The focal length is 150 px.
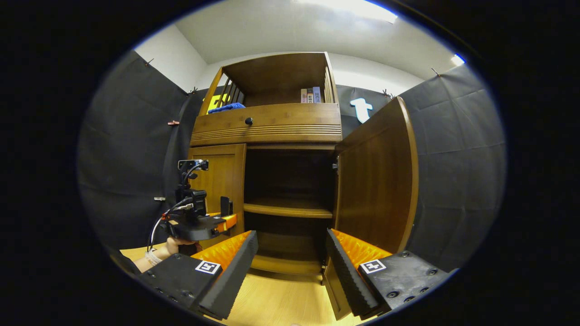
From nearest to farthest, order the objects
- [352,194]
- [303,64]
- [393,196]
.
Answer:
1. [393,196]
2. [352,194]
3. [303,64]

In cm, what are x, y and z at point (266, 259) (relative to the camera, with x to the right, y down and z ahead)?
(-11.1, 47.0, 51.5)

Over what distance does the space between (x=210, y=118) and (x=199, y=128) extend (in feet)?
0.215

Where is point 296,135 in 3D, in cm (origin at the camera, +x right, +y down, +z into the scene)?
(1.5, -10.3, 41.2)

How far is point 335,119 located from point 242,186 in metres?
0.365

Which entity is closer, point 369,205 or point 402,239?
point 402,239

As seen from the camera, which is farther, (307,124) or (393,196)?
(307,124)

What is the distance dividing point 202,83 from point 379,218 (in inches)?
93.85

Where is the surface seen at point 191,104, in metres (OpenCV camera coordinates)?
(-0.953, -0.675, 1.033)

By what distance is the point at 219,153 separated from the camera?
454 mm

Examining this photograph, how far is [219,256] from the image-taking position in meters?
0.082

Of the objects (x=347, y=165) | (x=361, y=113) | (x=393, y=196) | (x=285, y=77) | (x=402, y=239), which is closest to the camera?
(x=402, y=239)

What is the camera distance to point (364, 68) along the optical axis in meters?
1.247

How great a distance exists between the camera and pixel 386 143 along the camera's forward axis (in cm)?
15.0

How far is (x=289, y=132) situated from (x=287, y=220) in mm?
603

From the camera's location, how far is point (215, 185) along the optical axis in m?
0.449

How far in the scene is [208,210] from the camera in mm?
446

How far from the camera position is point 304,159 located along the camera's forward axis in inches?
31.72

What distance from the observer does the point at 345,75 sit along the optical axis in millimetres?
1198

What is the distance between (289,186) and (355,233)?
0.588 meters

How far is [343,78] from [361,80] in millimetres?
204

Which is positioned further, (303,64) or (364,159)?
(303,64)

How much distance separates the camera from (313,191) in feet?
2.547
